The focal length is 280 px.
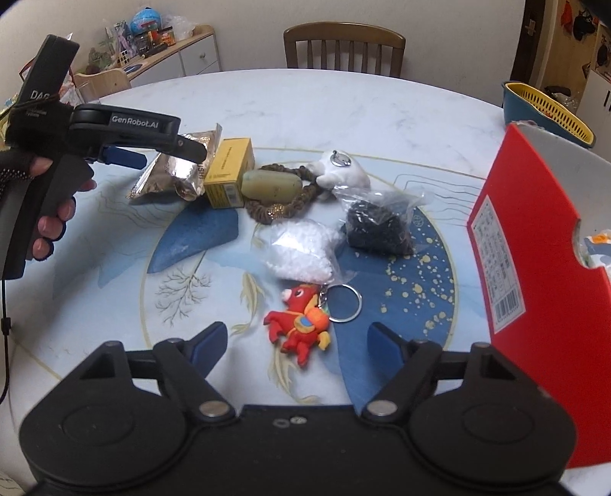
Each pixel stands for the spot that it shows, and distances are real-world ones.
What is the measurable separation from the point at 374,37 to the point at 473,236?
0.999m

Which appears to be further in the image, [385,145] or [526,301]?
[385,145]

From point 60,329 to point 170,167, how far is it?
190 mm

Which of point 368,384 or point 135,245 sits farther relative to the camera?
point 135,245

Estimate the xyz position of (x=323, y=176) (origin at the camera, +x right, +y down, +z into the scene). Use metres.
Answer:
(0.021, -0.069, 0.229)

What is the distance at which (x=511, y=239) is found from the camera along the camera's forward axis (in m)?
0.152

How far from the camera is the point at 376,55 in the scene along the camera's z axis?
34.19 inches

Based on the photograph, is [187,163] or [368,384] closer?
[368,384]

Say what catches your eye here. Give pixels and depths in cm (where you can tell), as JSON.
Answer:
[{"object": "blue-and-yellow basket", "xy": [546, 111]}, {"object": "yellow box", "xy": [229, 176], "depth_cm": 22.8}, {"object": "braided brown cord", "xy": [283, 208]}, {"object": "white plush", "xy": [340, 172], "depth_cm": 23.3}, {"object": "red horse keychain", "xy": [302, 328], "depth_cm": 16.6}, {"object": "red box", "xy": [535, 267], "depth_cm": 12.3}]

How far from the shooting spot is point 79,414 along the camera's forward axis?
1.68 inches

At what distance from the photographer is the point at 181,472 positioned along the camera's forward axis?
0.121 ft

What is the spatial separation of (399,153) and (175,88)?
48.3 centimetres

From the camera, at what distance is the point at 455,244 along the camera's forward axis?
21.6 cm

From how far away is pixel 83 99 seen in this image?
0.500m

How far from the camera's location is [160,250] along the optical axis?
0.228m

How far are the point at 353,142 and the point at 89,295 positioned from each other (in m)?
0.319

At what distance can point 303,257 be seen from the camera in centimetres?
19.2

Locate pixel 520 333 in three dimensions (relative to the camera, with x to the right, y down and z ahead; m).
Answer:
(0.136, 0.045, 0.131)
